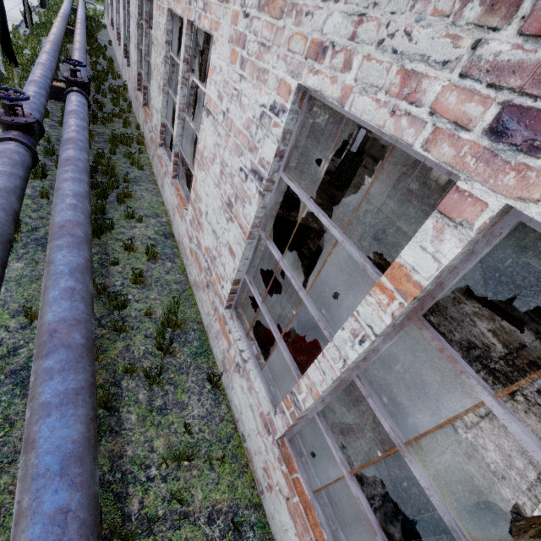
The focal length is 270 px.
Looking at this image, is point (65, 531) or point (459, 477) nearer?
point (65, 531)

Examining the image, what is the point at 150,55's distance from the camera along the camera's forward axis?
9.41 m

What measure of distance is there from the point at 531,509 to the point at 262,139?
7292 mm

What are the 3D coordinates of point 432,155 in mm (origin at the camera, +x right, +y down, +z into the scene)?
(877, -621, 1466)

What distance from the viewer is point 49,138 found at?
330 inches

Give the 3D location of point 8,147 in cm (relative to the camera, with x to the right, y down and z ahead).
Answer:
(-521, -245, 539)

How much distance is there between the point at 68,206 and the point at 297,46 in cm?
448

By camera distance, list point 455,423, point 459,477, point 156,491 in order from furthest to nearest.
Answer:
point 455,423, point 459,477, point 156,491

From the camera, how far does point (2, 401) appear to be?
3508mm

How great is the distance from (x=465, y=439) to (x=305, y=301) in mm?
5122

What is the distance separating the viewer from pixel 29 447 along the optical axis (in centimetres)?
239

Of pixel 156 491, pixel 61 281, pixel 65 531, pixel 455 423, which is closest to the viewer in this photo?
pixel 65 531

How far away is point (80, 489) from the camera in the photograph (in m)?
2.28

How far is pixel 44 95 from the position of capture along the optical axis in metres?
8.05

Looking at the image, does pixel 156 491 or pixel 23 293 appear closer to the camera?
pixel 156 491

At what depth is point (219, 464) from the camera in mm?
3752

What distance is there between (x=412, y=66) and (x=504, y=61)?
1.55 feet

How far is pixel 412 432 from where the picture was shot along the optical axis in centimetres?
495

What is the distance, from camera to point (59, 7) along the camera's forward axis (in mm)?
26828

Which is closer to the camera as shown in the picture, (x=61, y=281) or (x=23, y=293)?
(x=61, y=281)

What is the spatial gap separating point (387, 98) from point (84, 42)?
2014 centimetres

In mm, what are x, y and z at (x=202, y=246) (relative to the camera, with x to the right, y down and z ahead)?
(-1280, -453, 5090)

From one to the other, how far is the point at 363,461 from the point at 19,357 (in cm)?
542
